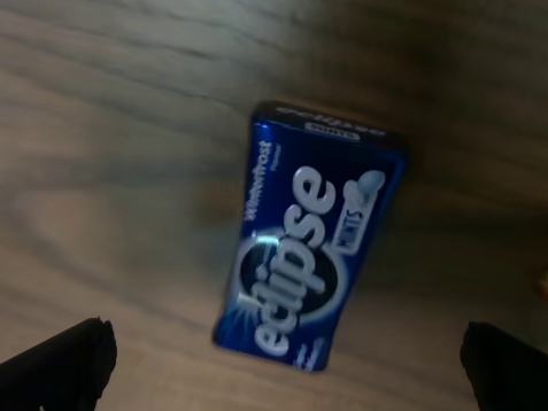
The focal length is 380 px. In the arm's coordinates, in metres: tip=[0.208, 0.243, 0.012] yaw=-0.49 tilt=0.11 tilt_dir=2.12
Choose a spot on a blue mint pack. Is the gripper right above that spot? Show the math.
Blue mint pack: at (315, 232)
Where the gripper would land: (294, 313)
Error right in the image ~ 0.004 m
Error up in the image ~ 0.026 m
Image right, in the arm's axes = (cos(yaw), sin(yaw)) = (cos(-0.49), sin(-0.49)) = (0.882, -0.471)
Image up, in the arm's axes = (-sin(yaw), cos(yaw)) = (0.471, 0.882)
Move = error right * image right + error up * image up = 0.004 * (0.882, -0.471) + 0.026 * (0.471, 0.882) = (0.016, 0.021) m
New position = tip + move = (0.208, 0.243) + (0.016, 0.021) = (0.224, 0.264) m
Distance to move = sqrt(0.016**2 + 0.021**2) = 0.026 m
Lined up (within 0.02 m)? 0.026 >= 0.02, so no
